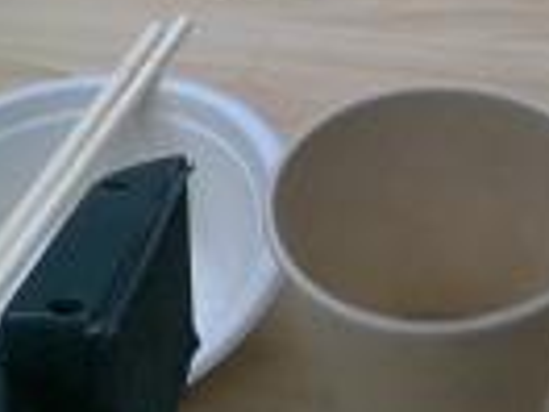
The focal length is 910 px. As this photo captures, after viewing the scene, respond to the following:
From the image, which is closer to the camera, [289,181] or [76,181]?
[289,181]

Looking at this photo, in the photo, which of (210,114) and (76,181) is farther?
(210,114)

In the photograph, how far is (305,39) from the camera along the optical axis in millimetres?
378

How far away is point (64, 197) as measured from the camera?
0.250 meters

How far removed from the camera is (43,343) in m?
0.072

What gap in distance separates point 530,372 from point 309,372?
9.0cm

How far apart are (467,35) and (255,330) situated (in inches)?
6.54

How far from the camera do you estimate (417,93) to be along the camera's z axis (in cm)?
21.3

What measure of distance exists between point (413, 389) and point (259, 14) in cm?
24.7

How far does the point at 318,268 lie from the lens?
0.221 m

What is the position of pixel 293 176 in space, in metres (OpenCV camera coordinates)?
(0.005, -0.007, 0.203)

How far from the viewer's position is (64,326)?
0.071 metres

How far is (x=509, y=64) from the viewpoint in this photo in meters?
0.350

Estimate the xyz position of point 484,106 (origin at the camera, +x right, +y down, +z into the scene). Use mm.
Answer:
(50, -24, 211)

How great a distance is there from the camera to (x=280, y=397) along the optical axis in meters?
0.259

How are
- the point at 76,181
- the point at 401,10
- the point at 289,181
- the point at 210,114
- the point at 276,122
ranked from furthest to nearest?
1. the point at 401,10
2. the point at 276,122
3. the point at 210,114
4. the point at 76,181
5. the point at 289,181

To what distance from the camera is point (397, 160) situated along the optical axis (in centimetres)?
22.3

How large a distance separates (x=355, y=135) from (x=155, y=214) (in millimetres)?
131

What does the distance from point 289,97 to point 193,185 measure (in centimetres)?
7.7

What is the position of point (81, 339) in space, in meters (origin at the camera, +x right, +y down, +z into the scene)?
(-0.015, 0.010, 0.071)

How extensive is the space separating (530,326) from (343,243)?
0.070 meters

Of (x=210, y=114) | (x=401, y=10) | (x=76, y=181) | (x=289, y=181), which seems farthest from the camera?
(x=401, y=10)

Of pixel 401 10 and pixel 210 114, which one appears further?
pixel 401 10
